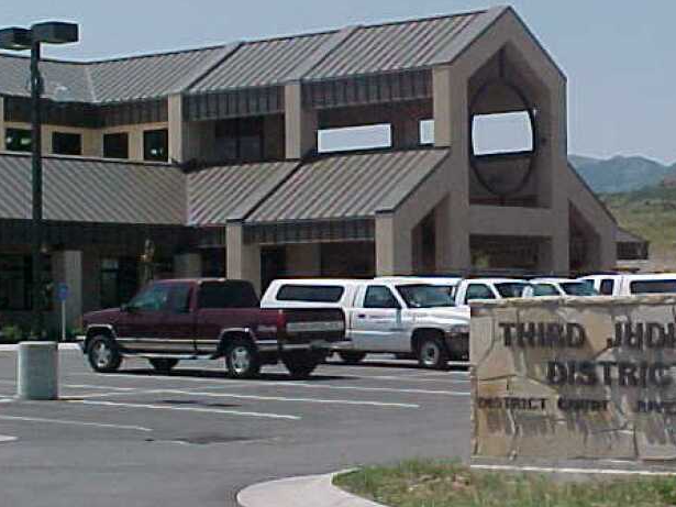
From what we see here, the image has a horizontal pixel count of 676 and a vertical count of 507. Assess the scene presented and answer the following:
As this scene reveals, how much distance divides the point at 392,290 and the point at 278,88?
22.3 metres

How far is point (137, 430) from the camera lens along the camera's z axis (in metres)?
23.3

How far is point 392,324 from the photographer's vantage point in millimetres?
37482

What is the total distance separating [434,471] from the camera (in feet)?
52.7

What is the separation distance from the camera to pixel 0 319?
56197mm

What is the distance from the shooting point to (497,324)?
16.2 meters

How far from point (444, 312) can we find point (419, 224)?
1897cm

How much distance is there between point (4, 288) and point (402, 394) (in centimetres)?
2998

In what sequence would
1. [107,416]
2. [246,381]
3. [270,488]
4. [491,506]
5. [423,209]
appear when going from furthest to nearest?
[423,209]
[246,381]
[107,416]
[270,488]
[491,506]

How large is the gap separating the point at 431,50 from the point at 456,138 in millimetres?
3230

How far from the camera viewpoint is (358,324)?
37903 mm

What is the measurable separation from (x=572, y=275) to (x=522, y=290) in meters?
21.0

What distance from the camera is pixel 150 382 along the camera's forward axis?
3311cm

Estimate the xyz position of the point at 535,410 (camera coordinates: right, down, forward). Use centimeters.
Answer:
(179, 142, 1585)

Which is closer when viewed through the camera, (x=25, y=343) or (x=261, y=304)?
(x=25, y=343)

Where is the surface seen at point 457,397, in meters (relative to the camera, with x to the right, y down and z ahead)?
(1.98, 2.38, 29.01)

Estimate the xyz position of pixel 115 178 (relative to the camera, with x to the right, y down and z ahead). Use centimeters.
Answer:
(-747, -251, 5926)

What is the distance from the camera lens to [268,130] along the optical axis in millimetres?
63130

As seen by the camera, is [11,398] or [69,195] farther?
[69,195]

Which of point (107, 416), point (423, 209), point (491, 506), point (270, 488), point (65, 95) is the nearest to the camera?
point (491, 506)

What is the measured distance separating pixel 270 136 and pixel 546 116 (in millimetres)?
10419

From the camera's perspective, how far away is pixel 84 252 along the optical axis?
58.7 metres

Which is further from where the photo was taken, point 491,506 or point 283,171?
point 283,171
